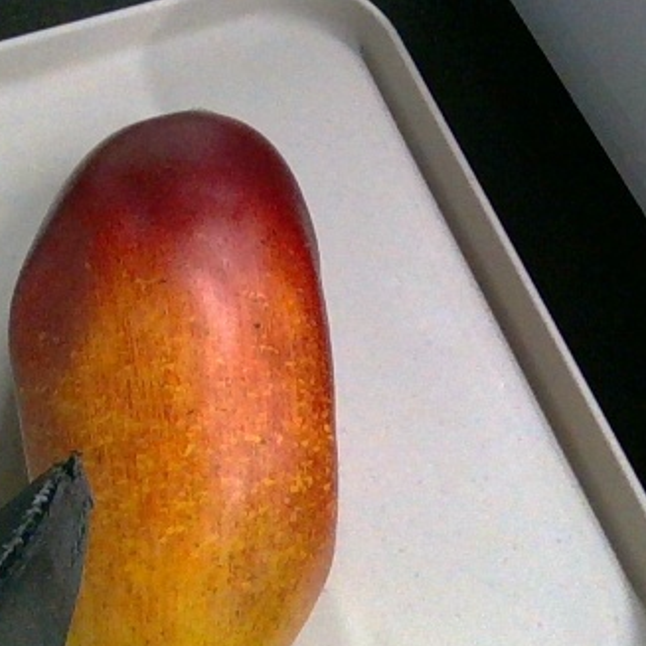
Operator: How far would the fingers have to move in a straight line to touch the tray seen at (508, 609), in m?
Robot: 0.087 m.
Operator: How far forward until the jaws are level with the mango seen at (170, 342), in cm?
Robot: Estimated 3.6 cm.
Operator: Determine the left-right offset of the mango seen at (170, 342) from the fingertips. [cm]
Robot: Should be 3.6 cm left.
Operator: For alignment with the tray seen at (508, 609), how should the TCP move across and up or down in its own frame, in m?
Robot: It's 0.029 m right and 0.073 m down in the gripper's frame.
